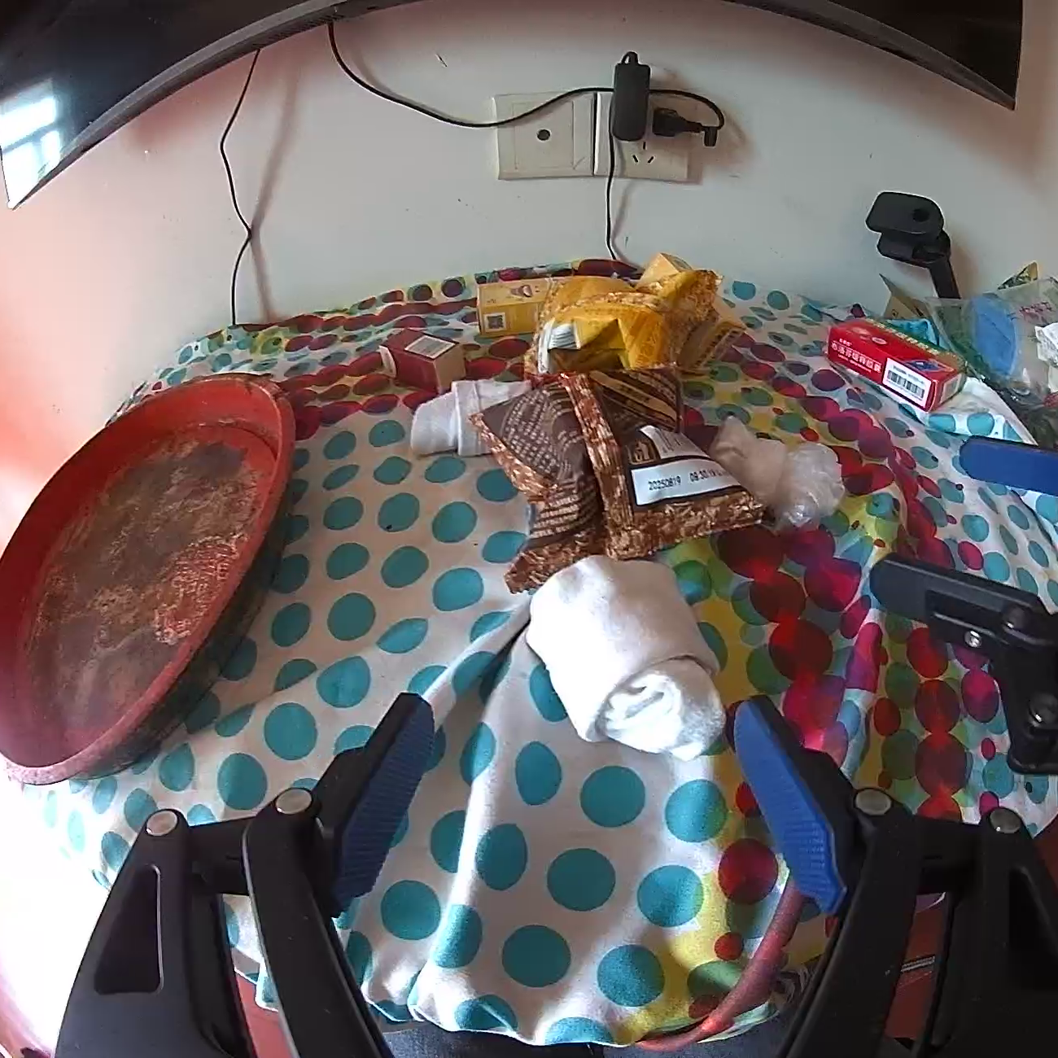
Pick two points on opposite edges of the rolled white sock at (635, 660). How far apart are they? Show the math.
True size ~ 5.5 cm
Edges: (559, 698), (699, 629)
Size in the image = sqrt((699 - 559)**2 + (698 - 629)**2) = 156 px
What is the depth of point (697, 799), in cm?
16.9
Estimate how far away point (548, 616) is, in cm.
17.9
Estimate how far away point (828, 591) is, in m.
0.232
